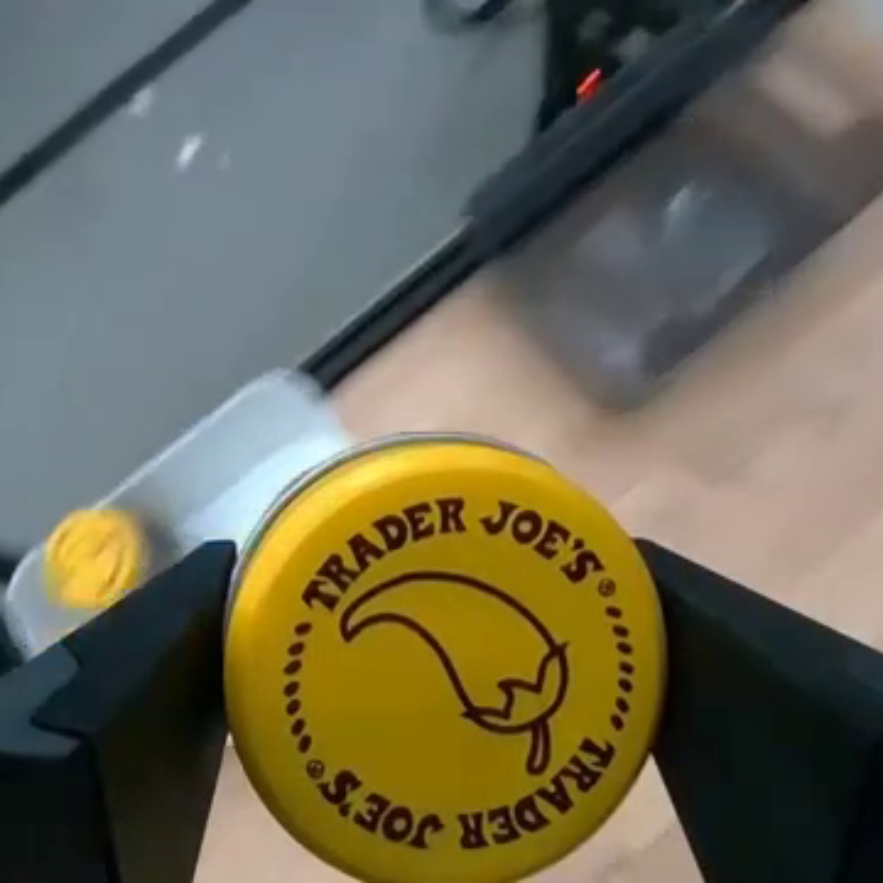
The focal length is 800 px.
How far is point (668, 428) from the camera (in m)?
0.452
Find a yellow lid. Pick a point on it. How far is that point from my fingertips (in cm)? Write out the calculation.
Where the fingertips would meet: at (421, 588), depth ≈ 11.0 cm
Yellow lid: at (447, 661), depth ≈ 8.1 cm
Forward = object depth − fingertip depth = 8.1 − 11.0 = -2.9 cm
Right of the fingertips ≈ 0.0 cm
Down from the fingertips ≈ 0.2 cm
Distance = √(forward² + right² + down²) = √((-2.9)² + 0.0² + 0.2²) = 2.9 cm
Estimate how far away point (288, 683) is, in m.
0.080
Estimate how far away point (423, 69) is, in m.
1.521
